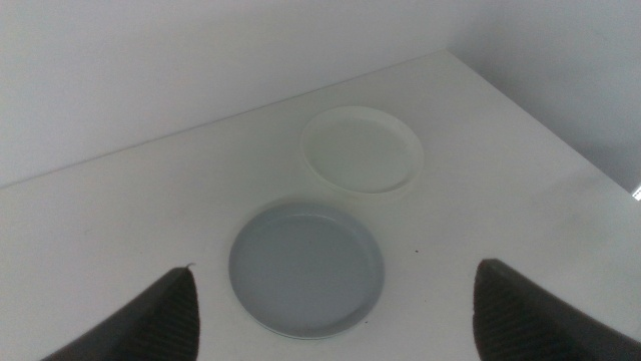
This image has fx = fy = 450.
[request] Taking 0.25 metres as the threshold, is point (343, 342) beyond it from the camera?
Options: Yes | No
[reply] Yes
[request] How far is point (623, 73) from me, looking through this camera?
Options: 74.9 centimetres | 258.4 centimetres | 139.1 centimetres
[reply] 74.9 centimetres
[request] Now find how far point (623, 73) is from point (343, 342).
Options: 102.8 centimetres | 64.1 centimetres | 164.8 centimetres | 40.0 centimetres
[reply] 64.1 centimetres
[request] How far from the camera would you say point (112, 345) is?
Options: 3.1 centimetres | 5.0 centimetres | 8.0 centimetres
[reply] 8.0 centimetres
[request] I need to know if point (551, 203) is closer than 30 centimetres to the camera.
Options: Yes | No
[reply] No
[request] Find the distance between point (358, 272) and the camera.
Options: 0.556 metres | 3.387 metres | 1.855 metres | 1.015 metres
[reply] 0.556 metres
